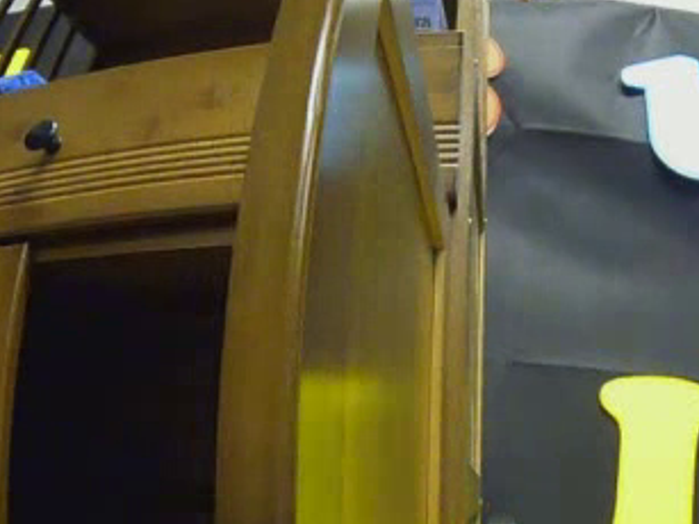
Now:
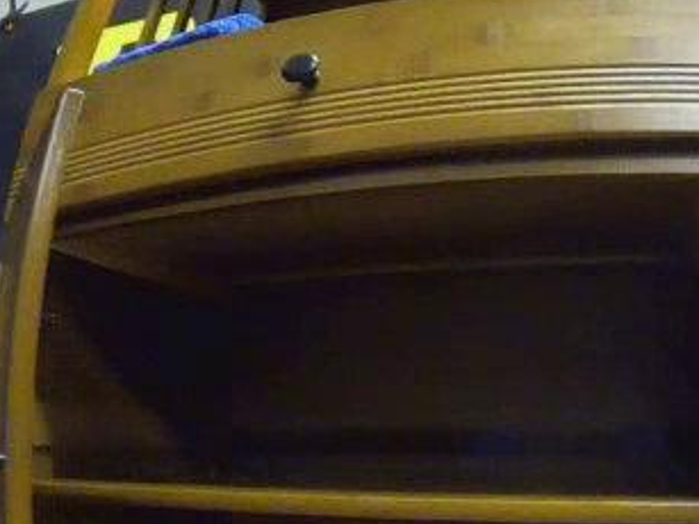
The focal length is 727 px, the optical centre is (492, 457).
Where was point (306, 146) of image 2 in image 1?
[37, 215]
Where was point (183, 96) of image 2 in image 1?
out of view
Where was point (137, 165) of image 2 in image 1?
out of view
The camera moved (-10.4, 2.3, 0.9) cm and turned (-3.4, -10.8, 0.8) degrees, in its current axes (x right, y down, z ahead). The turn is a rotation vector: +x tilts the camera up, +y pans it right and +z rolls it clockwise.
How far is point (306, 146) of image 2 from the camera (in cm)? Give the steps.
Match in image 1: (37, 215)
Lens distortion: too large to triangulate
Depth ~ 40.7 cm
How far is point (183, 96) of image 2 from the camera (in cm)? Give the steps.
Match in image 1: out of view, so can't triangulate
Depth ~ 42.7 cm
